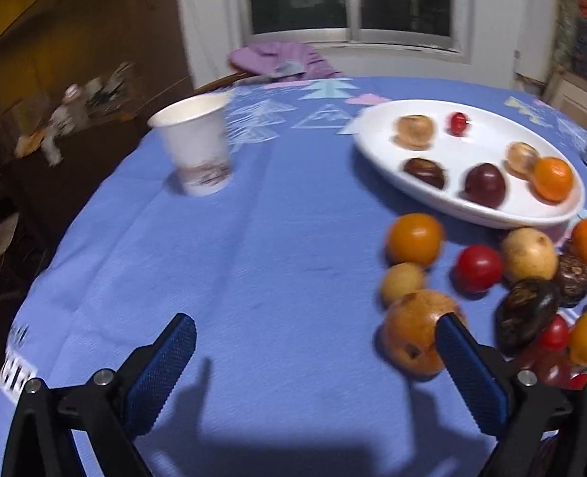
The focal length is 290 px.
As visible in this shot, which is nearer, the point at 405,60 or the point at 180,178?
the point at 180,178

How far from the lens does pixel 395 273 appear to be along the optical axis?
16.0 centimetres

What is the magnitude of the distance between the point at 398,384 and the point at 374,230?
11.7cm

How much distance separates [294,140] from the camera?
337mm

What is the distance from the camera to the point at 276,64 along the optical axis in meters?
0.96

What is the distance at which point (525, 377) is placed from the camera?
56mm

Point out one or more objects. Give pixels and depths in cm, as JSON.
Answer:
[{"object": "white oval plate", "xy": [474, 140], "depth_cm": 30.1}, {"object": "paper cup", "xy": [196, 147], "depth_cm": 23.6}, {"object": "tan fruit", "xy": [413, 340], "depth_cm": 11.7}]

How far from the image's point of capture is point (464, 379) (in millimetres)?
75

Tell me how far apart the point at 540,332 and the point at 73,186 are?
4.744 feet

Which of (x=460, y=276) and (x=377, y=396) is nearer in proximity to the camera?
(x=377, y=396)

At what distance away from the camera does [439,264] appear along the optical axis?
18.3 cm

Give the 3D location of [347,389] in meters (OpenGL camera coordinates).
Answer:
(0.026, -0.077, -0.133)

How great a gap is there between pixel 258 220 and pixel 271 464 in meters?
0.18

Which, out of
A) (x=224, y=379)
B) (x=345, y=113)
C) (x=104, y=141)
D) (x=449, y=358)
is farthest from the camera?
(x=104, y=141)

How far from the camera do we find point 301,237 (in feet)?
0.71

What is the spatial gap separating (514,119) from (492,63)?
1112 millimetres

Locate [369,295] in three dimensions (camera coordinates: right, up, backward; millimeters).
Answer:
(47, -35, -173)

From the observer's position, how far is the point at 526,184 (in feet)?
0.74
